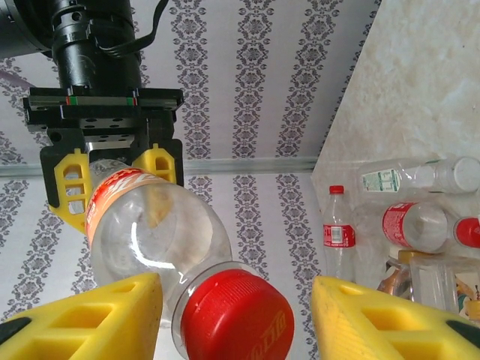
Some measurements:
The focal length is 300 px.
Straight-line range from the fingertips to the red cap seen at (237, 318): 2 centimeters.
